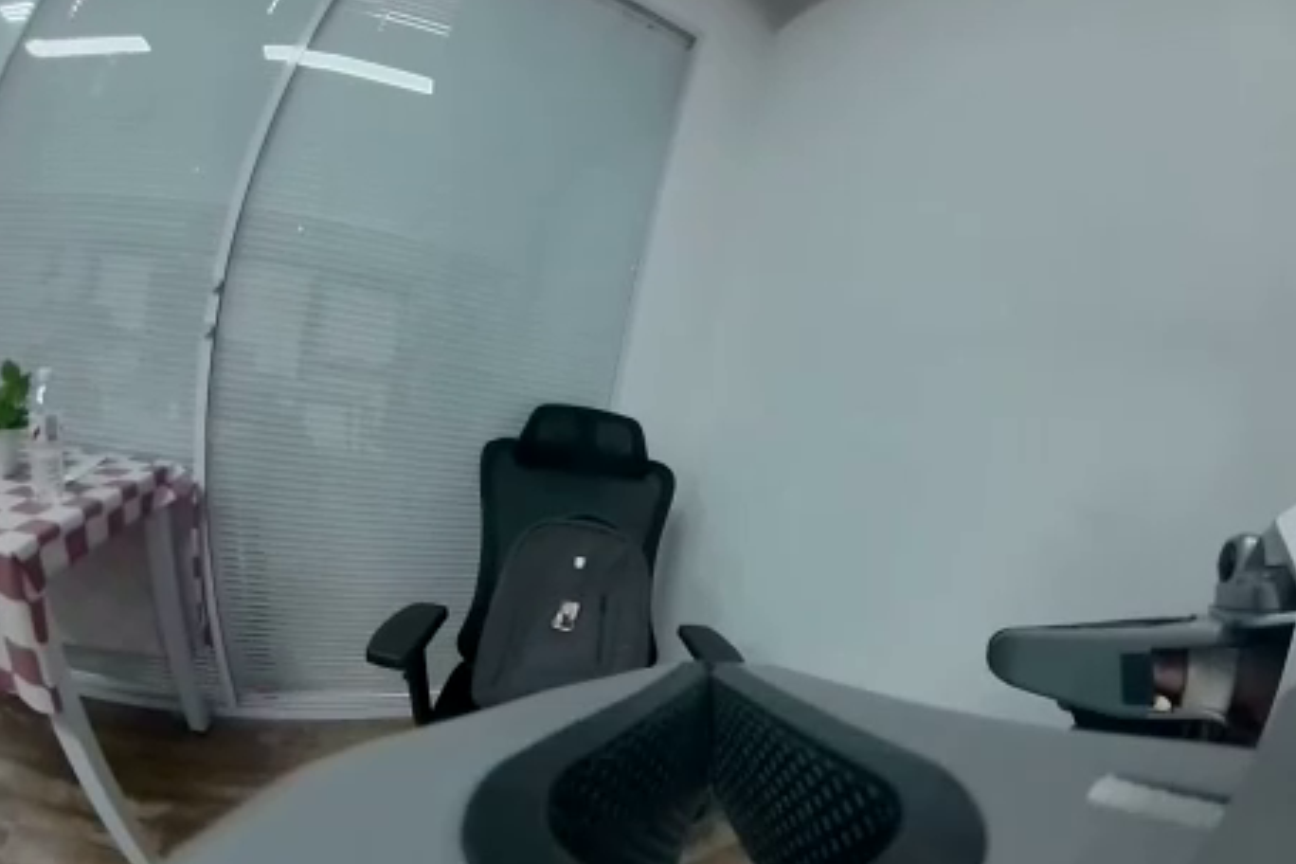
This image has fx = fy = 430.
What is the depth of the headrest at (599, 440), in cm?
115.0
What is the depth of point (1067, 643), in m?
0.122
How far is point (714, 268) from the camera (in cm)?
140.5
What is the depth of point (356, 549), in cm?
94.2
